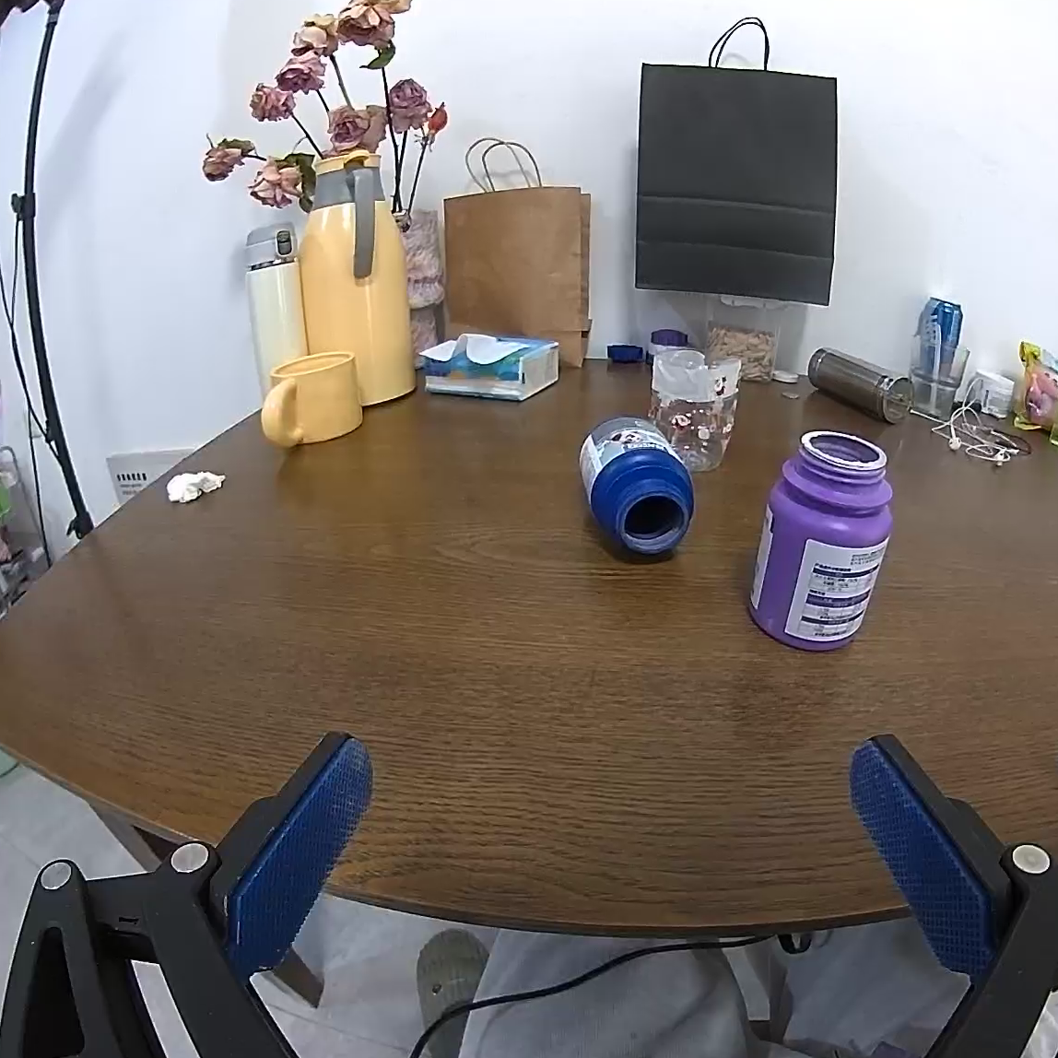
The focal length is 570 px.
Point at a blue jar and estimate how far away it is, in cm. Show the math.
Position in the image: (640, 491)
Edges: (593, 514), (677, 459)
Apparent span = sqrt((677 - 593)^2 + (514 - 459)^2) = 100 px
Physical span: about 6.0 cm
Depth = focal length * physical span / apparent span = 570 * 6.0 / 100 = 34.2 cm
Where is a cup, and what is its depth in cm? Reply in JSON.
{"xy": [313, 404], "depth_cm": 50.9}
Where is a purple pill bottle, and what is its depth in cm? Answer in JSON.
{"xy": [825, 533], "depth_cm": 25.4}
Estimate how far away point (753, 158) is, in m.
0.556
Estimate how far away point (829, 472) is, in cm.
24.9
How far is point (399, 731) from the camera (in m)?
0.234
